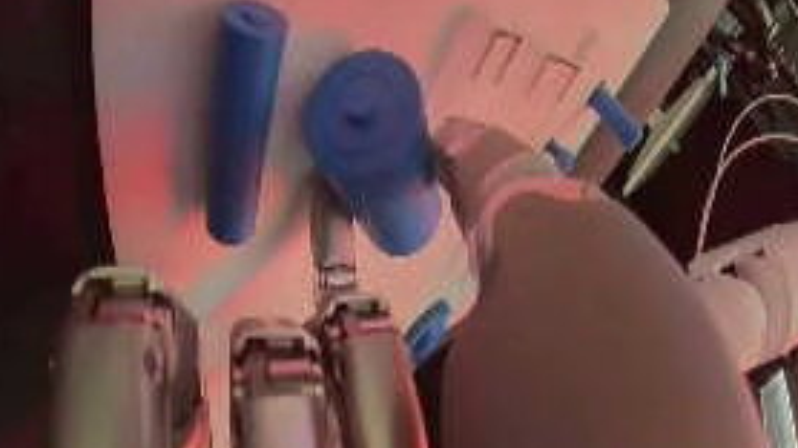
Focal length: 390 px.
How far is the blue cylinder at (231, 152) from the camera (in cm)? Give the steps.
Actual size ≈ 4.8 cm
Endpoints: (218, 243), (255, 5)
Apparent size = √((255 - 218)² + (243 - 5)²) = 241 px
Depth = focal length · actual size / apparent size = 390 · 4.8 / 241 = 7.8 cm
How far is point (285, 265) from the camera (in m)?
0.147
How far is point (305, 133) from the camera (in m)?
0.106
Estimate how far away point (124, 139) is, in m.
0.068
